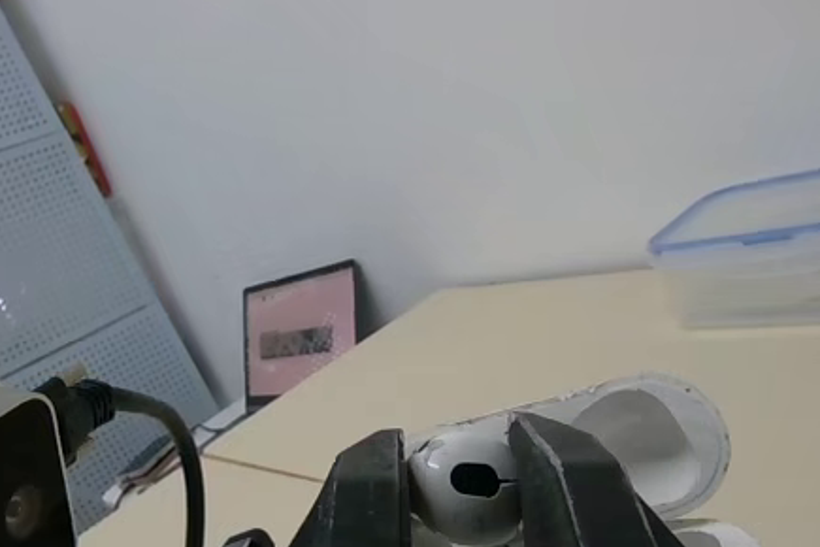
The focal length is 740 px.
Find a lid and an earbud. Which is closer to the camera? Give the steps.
Lid: at (770, 200), depth: about 59.4 cm
Earbud: at (464, 474), depth: about 9.5 cm
Compare the depths: 9.5 < 59.4
Closer to the camera: earbud
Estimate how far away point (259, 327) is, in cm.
112.9
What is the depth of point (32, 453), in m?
0.131
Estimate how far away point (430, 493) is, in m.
0.094
